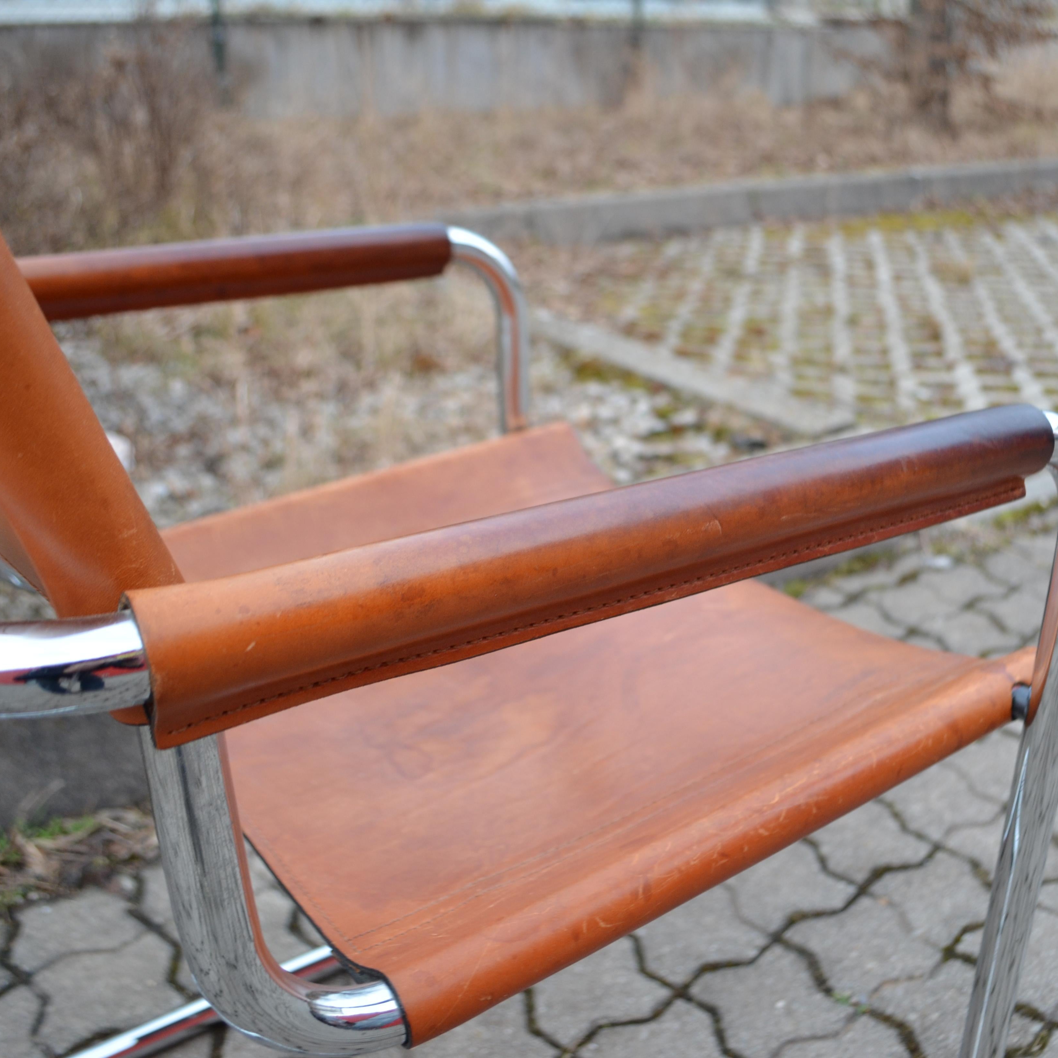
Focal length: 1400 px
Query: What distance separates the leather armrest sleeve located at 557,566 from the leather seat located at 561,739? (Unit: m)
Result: Around 0.222 meters
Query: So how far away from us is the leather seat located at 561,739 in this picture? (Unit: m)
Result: Around 0.670 meters
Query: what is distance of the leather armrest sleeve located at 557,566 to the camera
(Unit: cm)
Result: Around 46.6 centimeters
